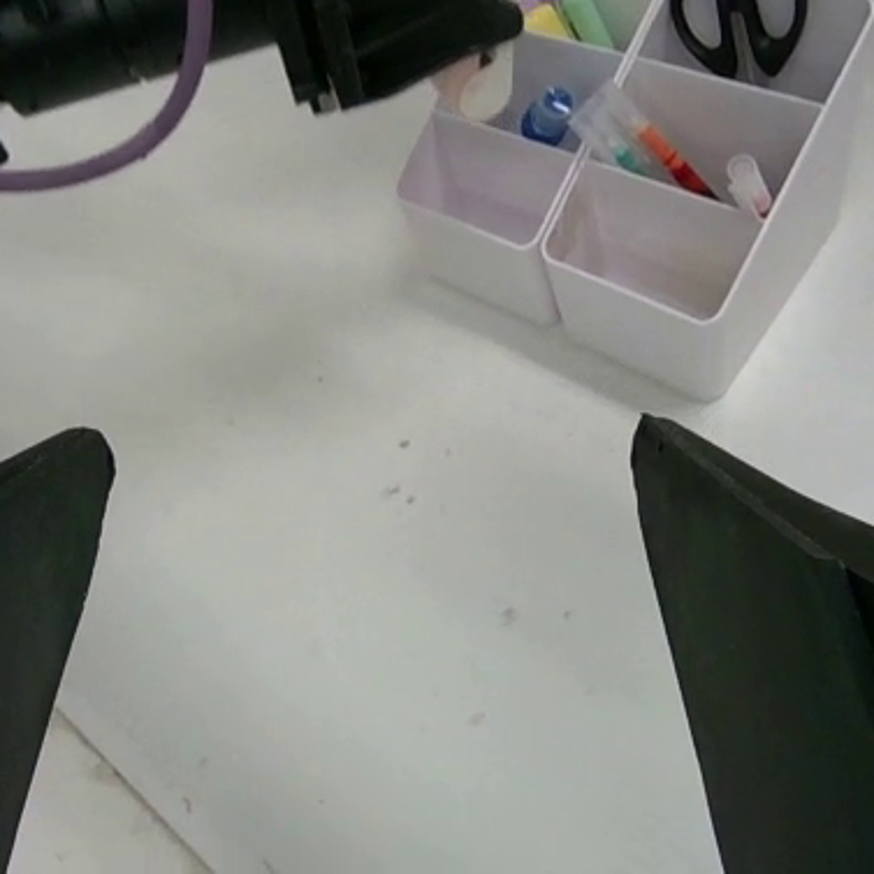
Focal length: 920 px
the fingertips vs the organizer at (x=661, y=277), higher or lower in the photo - lower
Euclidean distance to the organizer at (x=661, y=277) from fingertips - 0.353 meters
